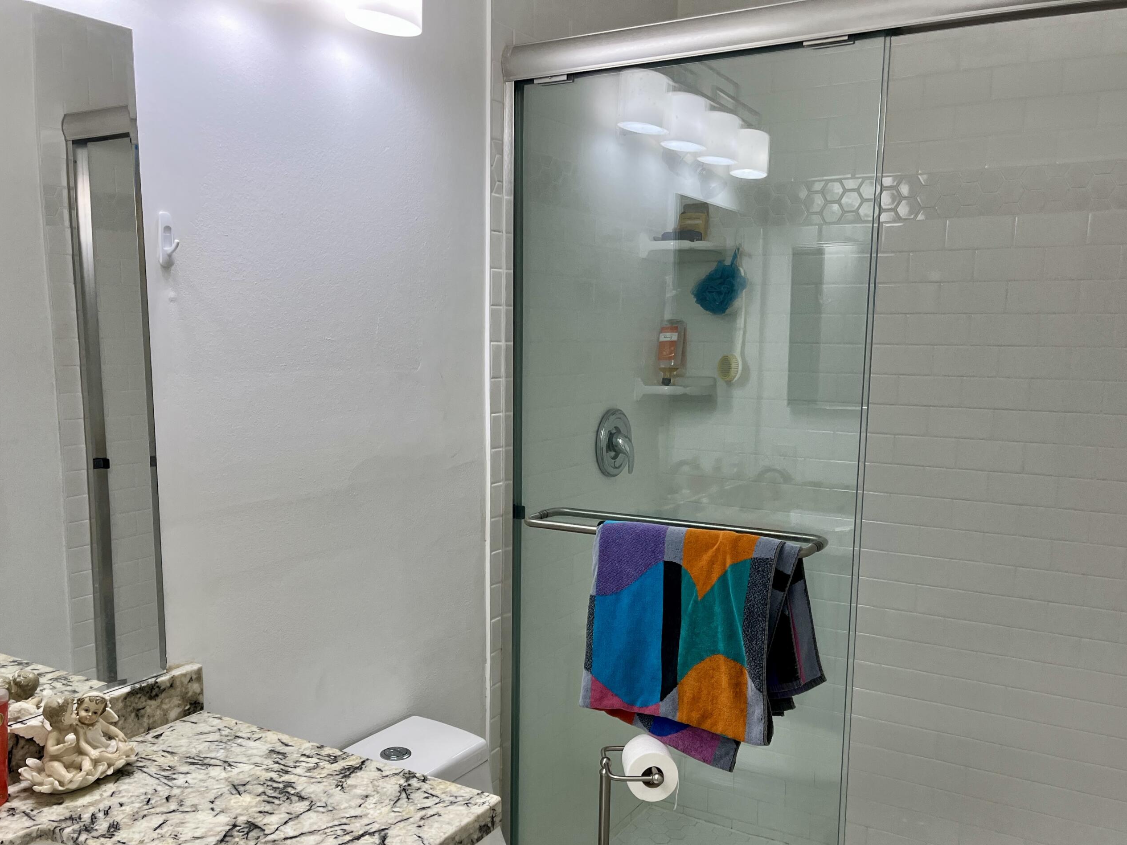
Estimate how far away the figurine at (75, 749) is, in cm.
131.1
